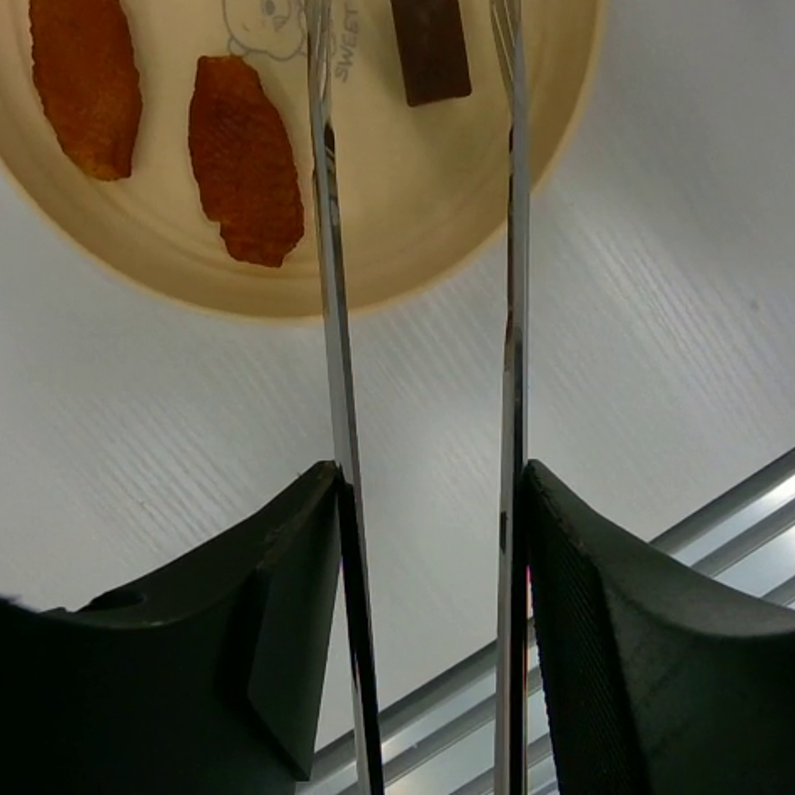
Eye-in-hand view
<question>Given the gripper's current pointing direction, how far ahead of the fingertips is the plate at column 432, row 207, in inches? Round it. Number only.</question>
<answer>4</answer>
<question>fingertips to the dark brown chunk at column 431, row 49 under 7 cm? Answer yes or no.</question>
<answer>no</answer>
